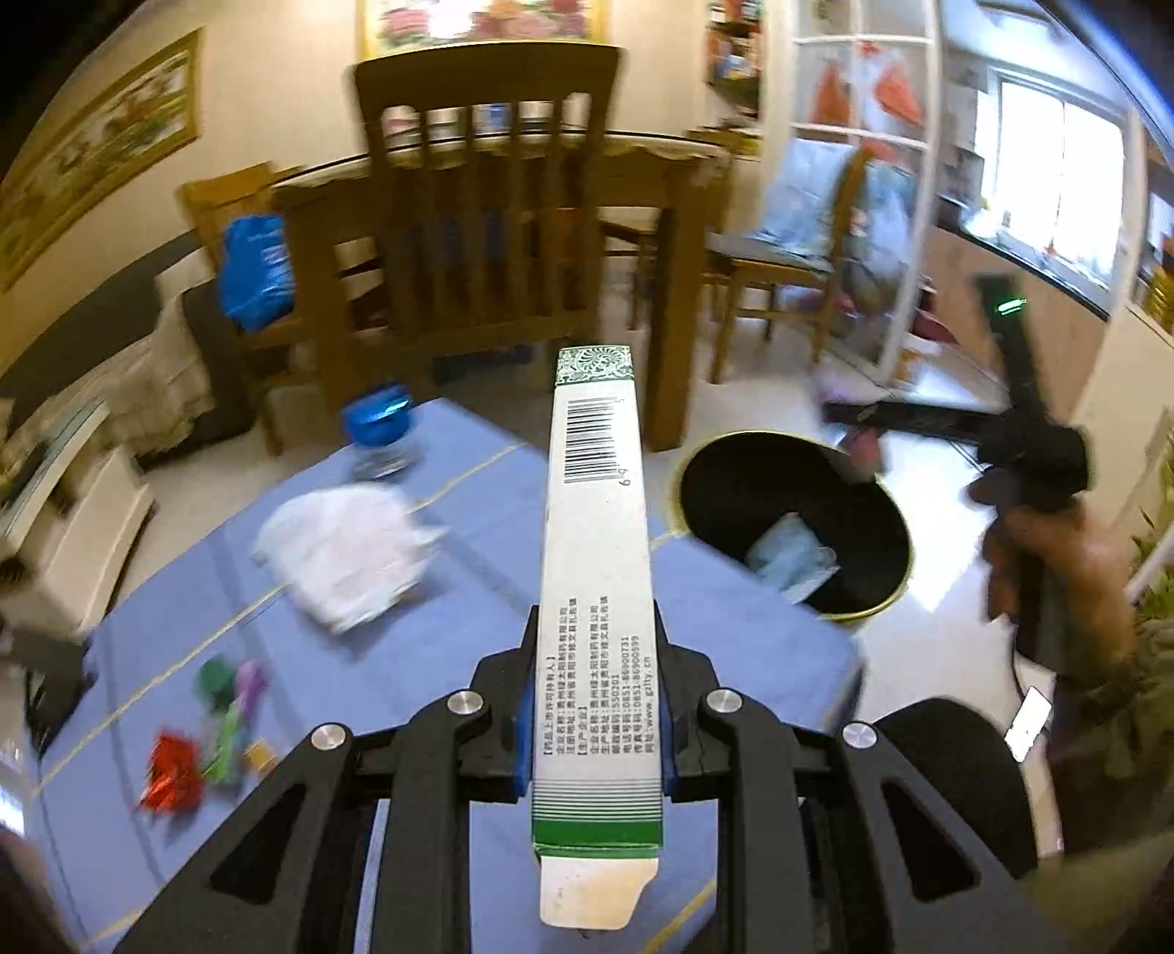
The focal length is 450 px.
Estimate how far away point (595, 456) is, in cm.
12.3
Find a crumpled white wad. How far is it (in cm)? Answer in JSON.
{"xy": [353, 556], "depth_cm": 24.3}
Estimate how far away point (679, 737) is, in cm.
7.3
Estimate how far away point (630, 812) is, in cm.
6.9
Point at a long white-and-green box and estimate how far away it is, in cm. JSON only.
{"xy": [597, 588], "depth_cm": 10.0}
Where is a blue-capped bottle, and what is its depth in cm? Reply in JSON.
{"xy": [382, 434], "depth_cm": 32.8}
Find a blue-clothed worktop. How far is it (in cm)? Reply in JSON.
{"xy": [468, 556], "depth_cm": 29.1}
